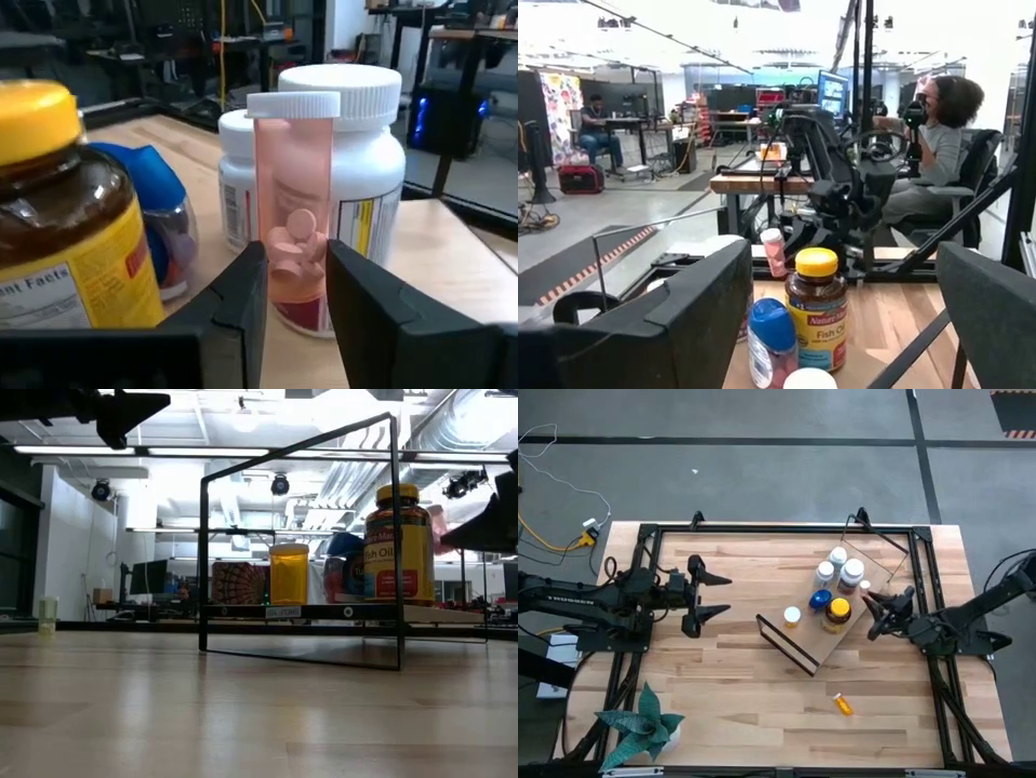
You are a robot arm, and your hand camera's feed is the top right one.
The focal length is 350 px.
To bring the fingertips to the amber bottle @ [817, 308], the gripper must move one centimetre left, nineteen centimetres down and twenty-two centimetres forward.
